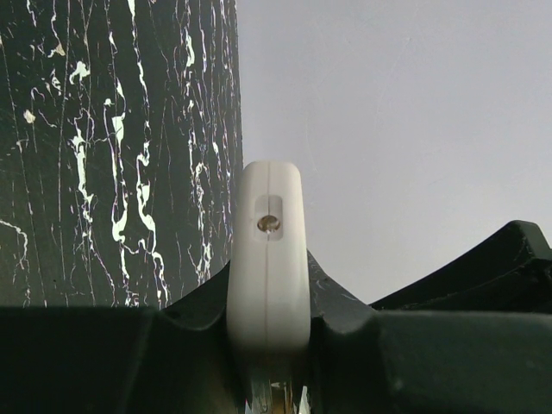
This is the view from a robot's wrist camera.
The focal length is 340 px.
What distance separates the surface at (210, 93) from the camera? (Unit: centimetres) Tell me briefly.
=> 46.6 cm from the camera.
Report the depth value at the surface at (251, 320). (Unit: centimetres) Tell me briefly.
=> The depth is 6.3 cm.
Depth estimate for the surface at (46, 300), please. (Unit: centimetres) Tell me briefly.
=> Looks like 18.4 cm.
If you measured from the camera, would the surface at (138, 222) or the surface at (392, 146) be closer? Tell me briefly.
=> Going with the surface at (138, 222).
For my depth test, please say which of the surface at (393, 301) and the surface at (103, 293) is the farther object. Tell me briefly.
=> It's the surface at (103, 293).
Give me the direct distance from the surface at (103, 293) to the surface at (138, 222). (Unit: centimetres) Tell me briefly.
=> Straight line: 6.7 cm.
